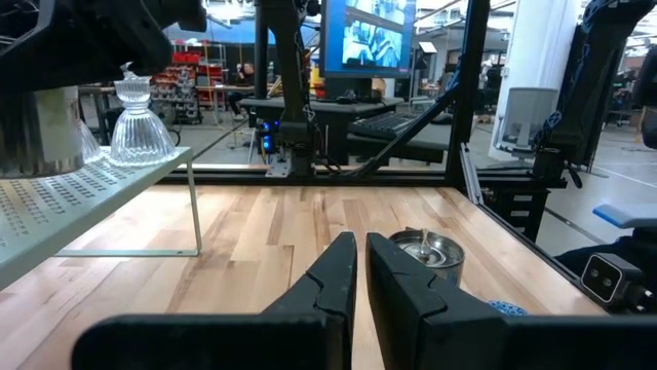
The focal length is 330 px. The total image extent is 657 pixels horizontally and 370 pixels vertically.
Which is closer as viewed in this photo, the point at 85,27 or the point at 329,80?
the point at 85,27

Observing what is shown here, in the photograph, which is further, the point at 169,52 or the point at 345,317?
the point at 169,52

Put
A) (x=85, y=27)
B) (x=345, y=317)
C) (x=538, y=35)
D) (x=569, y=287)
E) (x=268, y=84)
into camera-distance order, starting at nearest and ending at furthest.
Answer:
1. (x=345, y=317)
2. (x=85, y=27)
3. (x=569, y=287)
4. (x=268, y=84)
5. (x=538, y=35)

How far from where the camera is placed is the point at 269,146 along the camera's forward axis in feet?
2.585

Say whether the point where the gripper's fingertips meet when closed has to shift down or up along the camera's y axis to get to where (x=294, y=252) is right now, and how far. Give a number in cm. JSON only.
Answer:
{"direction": "down", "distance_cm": 6.9}

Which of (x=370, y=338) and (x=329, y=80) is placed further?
(x=329, y=80)

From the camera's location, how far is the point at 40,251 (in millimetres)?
175

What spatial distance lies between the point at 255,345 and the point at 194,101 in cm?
378.1

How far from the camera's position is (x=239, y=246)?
466mm

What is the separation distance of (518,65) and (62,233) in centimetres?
303.0

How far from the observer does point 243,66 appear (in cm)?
342.9

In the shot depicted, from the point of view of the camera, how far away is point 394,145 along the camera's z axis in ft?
2.547

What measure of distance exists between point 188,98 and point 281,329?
3.783 metres

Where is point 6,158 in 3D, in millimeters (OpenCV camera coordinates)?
(-237, -22, 240)

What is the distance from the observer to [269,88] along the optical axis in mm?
1167

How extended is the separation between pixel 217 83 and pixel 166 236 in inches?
130.47

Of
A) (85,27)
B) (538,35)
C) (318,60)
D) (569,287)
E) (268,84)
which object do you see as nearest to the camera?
(85,27)

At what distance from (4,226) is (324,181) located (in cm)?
54.9

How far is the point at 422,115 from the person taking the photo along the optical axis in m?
0.763

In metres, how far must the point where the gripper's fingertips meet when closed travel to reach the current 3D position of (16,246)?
0.185

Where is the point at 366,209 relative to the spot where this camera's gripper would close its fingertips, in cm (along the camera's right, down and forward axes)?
(5.4, 1.8, 49.0)

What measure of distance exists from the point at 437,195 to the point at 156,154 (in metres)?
0.514

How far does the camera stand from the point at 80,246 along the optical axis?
45.4cm

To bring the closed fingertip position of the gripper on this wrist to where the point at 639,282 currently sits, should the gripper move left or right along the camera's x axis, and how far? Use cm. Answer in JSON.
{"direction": "right", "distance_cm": 32.6}

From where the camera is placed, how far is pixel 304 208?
0.596m

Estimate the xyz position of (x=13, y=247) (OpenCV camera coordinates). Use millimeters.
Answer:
(-164, 30, 171)

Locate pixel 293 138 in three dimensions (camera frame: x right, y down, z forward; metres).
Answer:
(-0.080, -0.104, 0.696)
